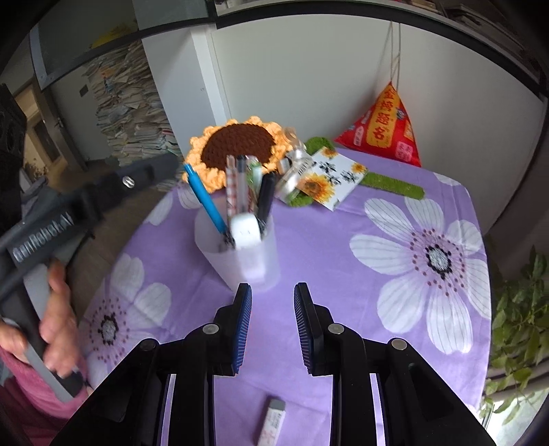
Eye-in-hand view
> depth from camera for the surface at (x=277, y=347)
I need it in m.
approximately 0.196 m
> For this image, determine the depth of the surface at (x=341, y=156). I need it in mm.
approximately 321 mm
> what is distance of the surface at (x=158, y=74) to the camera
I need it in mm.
approximately 493 mm
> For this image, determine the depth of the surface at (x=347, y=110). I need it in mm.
approximately 490 mm
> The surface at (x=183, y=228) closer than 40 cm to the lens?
yes
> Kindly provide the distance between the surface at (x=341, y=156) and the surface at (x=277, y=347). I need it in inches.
approximately 11.7 in
